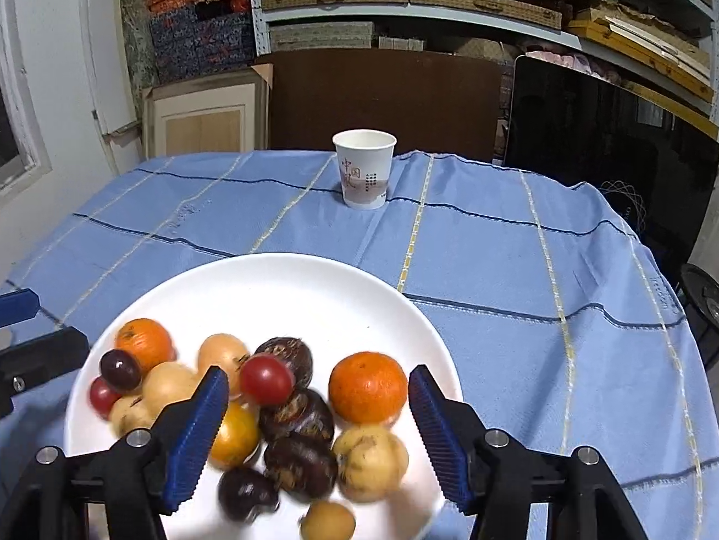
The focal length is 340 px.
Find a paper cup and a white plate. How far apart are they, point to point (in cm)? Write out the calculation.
Paper cup: pixel (363, 168), depth: about 36.3 cm
White plate: pixel (295, 289), depth: about 27.5 cm
Difference across the image: about 15.1 cm
Depth difference = 36.3 - 27.5 = 8.8 cm
Total distance = sqrt(difference across the image^2 + depth difference^2) = sqrt(15.1^2 + 8.8^2) = 17.5 cm
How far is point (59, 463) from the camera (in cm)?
5.6
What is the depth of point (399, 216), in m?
0.389
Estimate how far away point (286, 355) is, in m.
0.215
